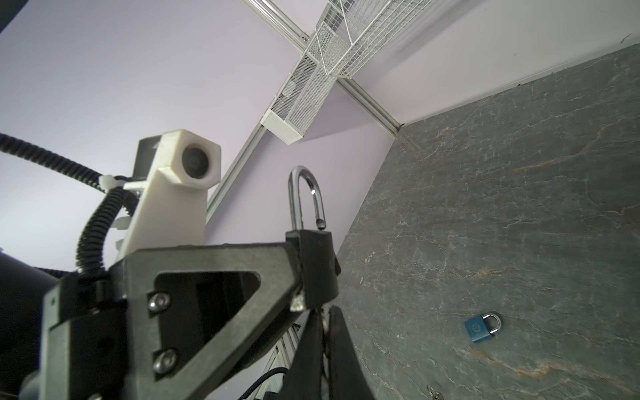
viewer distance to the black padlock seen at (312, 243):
3.7 inches
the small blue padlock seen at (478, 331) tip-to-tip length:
1.7 inches
